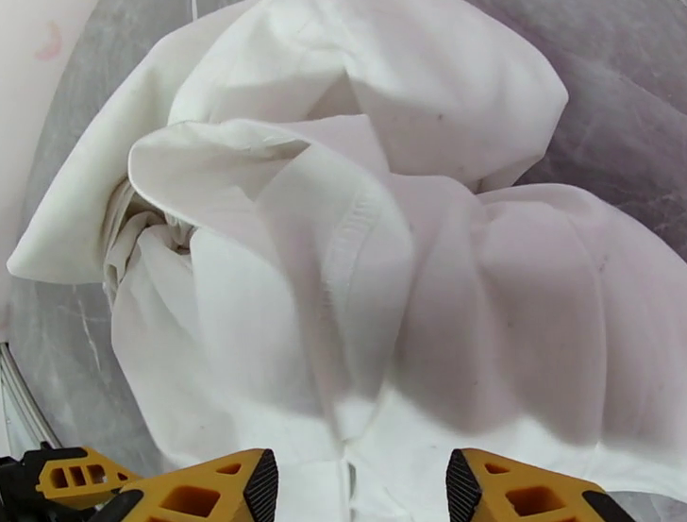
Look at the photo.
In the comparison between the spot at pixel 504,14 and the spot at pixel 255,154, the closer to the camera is the spot at pixel 255,154.
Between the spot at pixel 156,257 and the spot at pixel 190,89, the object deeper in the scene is the spot at pixel 156,257.
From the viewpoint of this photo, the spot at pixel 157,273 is 16cm away.
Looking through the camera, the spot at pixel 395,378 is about 11cm away.
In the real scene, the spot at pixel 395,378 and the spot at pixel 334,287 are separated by 3cm, point to point.
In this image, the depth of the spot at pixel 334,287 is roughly 11cm.
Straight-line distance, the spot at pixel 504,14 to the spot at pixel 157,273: 20cm.
